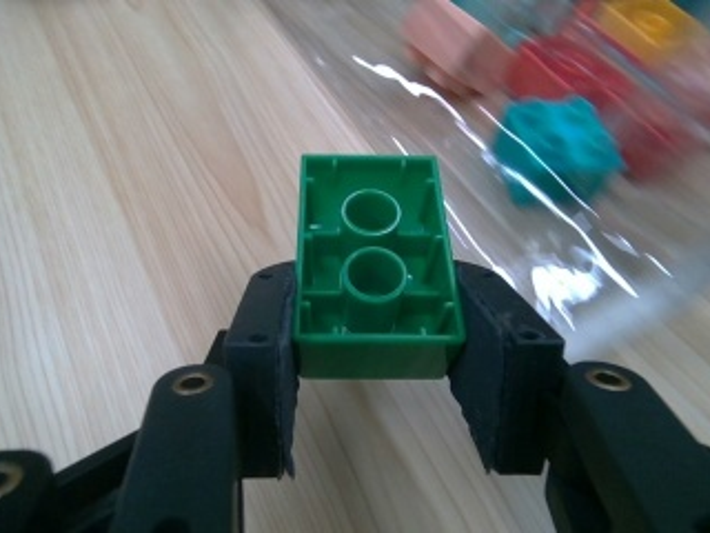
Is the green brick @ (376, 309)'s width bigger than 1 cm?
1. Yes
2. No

1

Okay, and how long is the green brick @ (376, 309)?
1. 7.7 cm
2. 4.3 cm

2

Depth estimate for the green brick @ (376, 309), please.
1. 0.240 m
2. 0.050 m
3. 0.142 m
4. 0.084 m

4

